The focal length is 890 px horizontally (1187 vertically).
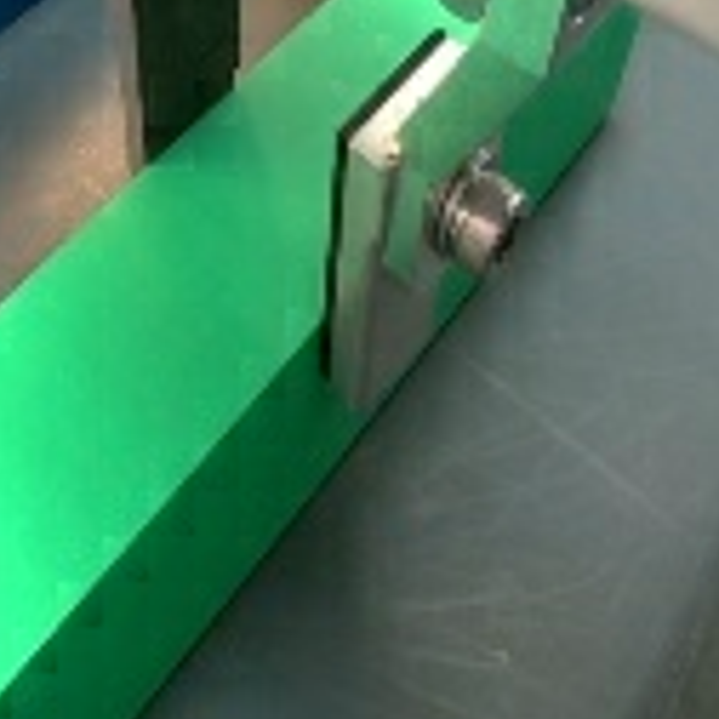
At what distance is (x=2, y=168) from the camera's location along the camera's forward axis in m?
0.194

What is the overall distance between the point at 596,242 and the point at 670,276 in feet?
0.051

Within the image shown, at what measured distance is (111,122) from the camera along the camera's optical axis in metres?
0.204

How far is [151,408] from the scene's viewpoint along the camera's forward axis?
133 mm

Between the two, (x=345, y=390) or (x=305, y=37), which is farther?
(x=305, y=37)

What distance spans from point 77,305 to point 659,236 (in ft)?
0.414

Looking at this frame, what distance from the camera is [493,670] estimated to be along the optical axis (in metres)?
0.150

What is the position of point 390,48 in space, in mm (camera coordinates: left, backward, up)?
(-5, -180, 45)

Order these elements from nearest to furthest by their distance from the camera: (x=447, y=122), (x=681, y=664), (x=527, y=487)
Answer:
1. (x=447, y=122)
2. (x=681, y=664)
3. (x=527, y=487)

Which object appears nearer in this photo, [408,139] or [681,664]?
[408,139]

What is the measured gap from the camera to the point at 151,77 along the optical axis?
15.2 centimetres

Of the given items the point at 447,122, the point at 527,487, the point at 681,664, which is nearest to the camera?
the point at 447,122

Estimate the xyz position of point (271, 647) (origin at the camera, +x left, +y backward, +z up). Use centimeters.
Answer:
(1.5, -14.7, -3.6)

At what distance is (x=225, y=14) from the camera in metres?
0.159

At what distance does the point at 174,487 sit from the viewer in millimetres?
126

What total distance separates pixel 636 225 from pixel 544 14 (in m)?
0.096

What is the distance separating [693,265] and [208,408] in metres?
0.115

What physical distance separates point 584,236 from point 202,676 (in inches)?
4.34

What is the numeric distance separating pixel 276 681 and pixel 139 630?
25 millimetres

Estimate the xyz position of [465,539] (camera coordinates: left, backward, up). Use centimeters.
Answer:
(-1.8, -16.1, -2.4)

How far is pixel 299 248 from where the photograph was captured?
15.2cm

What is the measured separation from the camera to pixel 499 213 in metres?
0.125

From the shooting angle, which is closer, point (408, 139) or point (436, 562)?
point (408, 139)
